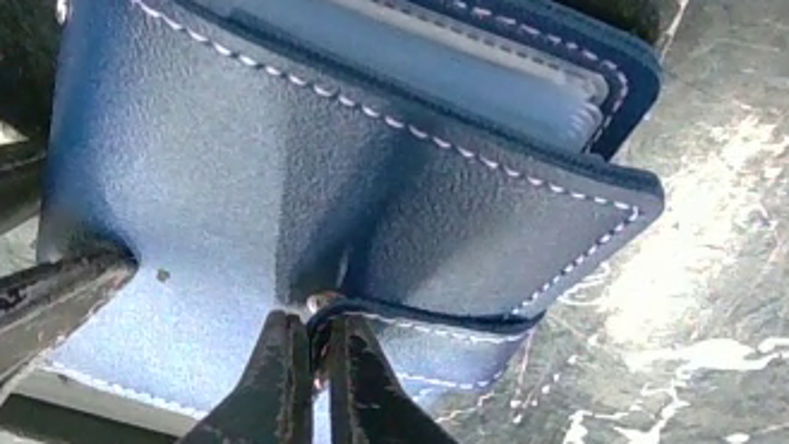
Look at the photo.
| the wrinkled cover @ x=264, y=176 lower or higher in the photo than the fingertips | higher |
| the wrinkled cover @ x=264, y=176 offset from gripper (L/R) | 0.007 meters left |
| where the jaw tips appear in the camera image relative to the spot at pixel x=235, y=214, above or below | below |
